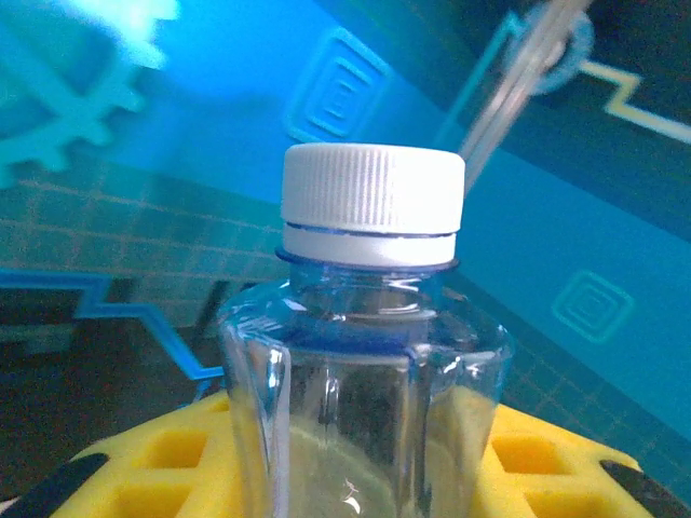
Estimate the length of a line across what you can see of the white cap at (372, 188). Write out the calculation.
True size ≈ 1.9 cm
Edges: (369, 266), (375, 145)
Size in the image = √((375 − 369)² + (266 − 145)²) = 121 px
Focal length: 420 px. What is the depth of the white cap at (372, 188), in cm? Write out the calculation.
Depth = focal length × true size ÷ size in the image = 420 × 1.9 ÷ 121 = 6.6 cm
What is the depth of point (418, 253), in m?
0.068
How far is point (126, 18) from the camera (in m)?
0.285
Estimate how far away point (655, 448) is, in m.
0.489
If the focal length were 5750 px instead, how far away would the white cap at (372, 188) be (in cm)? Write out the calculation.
Depth = focal length × true size ÷ size in the image = 5750 × 1.9 ÷ 121 = 90.3 cm
